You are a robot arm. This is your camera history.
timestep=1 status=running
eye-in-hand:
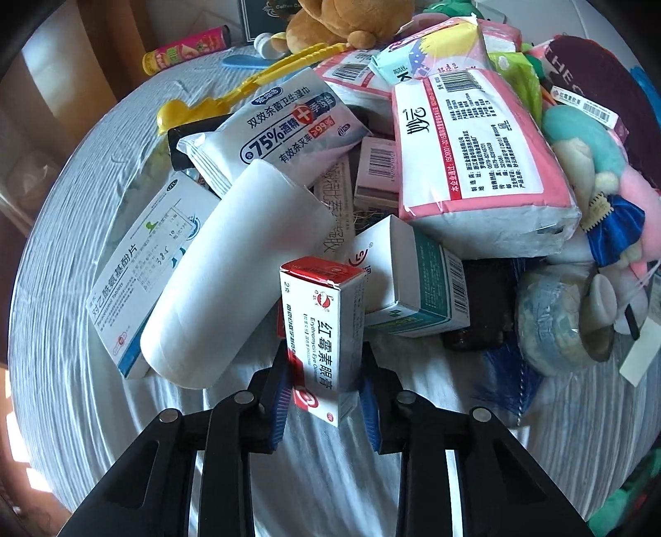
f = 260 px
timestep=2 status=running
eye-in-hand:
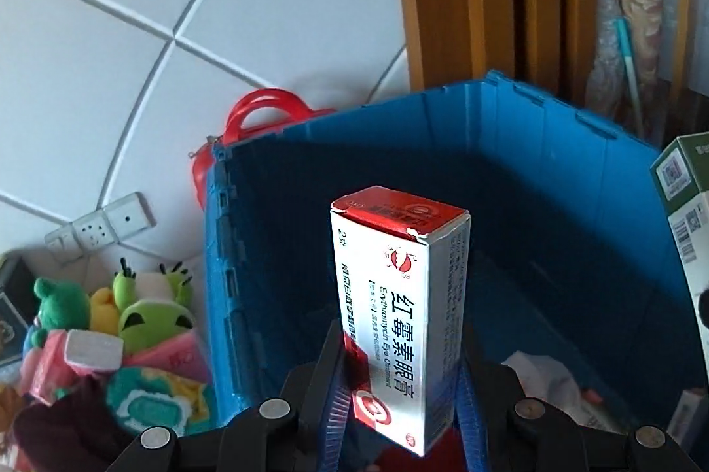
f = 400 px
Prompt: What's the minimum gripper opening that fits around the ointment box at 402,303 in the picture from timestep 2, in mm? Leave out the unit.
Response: 30

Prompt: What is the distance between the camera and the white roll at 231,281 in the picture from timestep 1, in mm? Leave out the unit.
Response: 89

